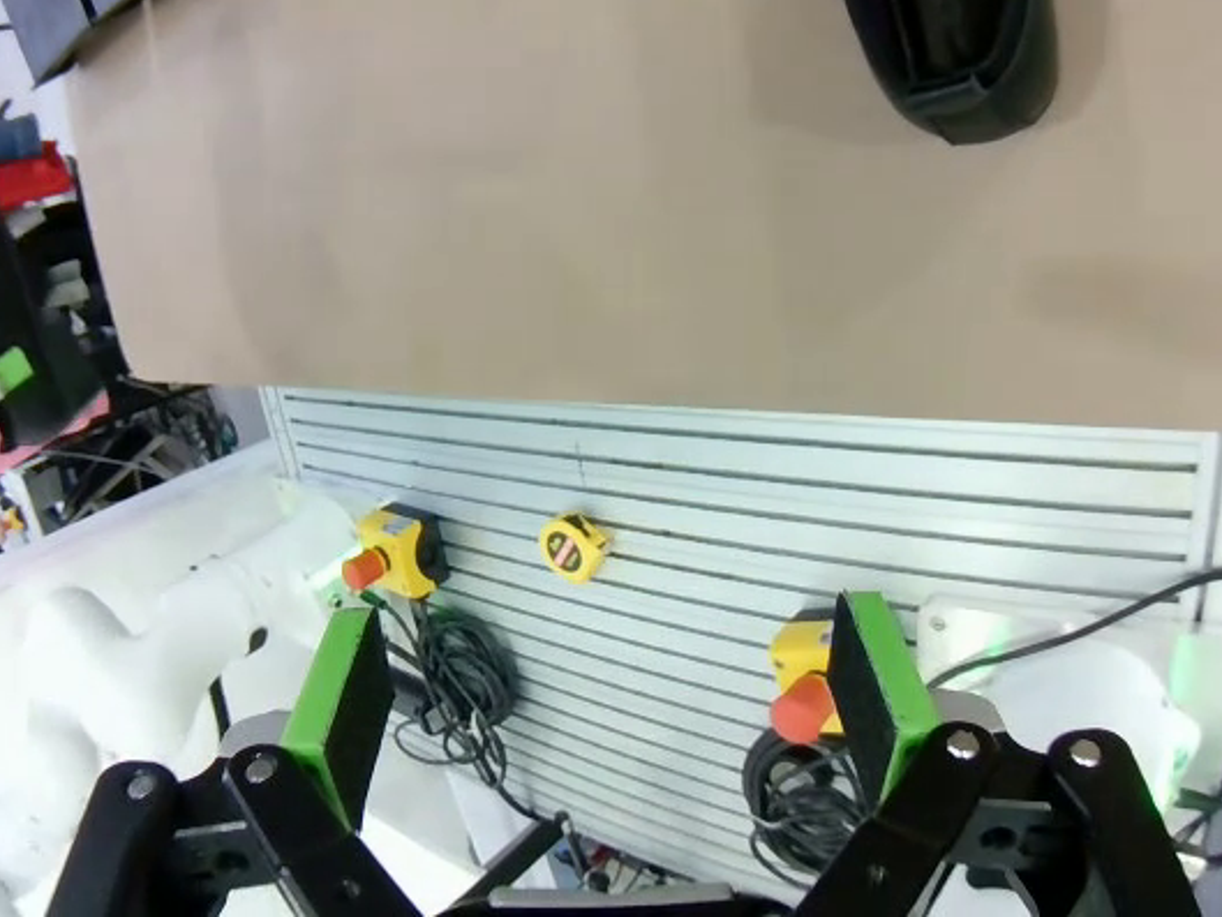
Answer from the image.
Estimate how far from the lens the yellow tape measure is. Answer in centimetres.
72 centimeters
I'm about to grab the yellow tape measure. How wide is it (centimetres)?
6 centimeters
